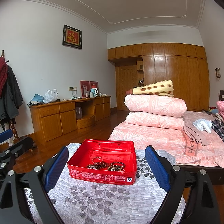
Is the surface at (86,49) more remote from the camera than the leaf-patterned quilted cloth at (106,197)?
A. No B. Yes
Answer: B
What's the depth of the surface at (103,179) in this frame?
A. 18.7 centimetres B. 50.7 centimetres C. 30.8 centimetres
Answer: C
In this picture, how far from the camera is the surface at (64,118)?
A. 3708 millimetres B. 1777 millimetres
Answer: B
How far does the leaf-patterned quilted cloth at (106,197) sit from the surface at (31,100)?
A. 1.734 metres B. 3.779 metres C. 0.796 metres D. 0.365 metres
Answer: A
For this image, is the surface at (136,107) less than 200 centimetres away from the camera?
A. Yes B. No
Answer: A
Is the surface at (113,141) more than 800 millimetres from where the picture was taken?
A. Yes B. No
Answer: B
